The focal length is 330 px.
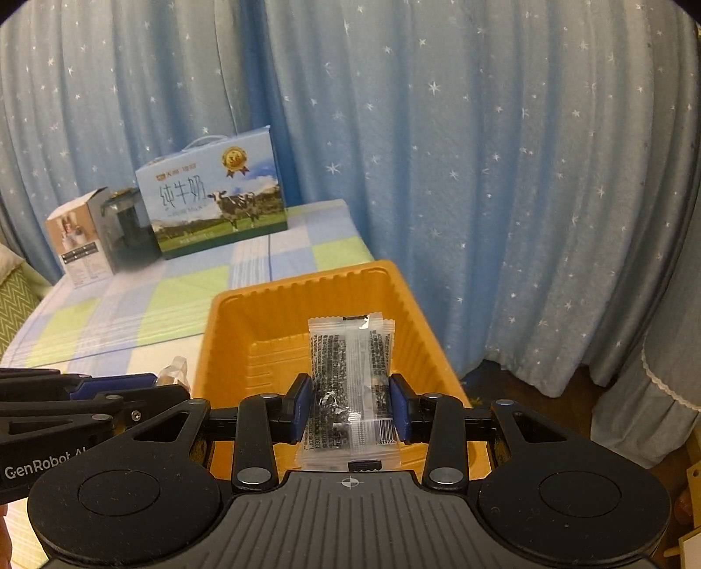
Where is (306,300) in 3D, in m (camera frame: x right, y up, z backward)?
(-0.050, 0.003, -0.381)

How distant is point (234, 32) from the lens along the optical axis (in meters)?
0.506

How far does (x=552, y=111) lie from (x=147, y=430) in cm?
92.3

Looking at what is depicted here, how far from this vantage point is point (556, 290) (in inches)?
34.26

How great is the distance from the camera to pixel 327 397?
0.446 feet

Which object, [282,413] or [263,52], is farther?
[263,52]

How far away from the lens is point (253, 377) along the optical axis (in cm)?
34.8

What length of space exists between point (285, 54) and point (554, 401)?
1.401 m

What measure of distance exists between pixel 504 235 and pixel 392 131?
17.53 inches

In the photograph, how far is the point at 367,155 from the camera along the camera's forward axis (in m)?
0.721

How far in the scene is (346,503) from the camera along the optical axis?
0.165 ft

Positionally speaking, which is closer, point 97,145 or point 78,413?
point 78,413

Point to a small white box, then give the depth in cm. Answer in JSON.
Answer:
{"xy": [79, 237], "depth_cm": 52.4}

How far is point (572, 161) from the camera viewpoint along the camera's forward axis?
0.654 meters

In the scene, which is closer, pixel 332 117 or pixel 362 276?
pixel 362 276

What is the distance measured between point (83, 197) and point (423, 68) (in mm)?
809

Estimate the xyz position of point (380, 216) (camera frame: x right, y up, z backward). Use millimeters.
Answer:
(76, 219, -814)

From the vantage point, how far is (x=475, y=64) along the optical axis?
550 millimetres
